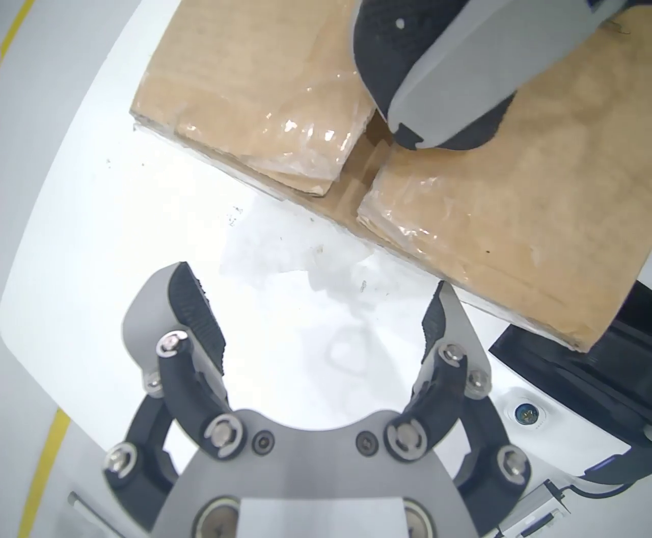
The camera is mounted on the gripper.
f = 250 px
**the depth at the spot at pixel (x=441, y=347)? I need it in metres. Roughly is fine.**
approx. 0.08 metres

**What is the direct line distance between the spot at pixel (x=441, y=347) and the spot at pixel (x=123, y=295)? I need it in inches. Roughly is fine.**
approx. 15 inches

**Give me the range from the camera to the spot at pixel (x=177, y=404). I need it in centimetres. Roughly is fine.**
approx. 7 centimetres

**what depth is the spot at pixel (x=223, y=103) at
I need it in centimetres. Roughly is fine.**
approx. 10 centimetres

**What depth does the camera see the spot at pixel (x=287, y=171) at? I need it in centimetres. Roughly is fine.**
approx. 10 centimetres

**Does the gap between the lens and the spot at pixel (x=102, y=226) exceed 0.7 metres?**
nope

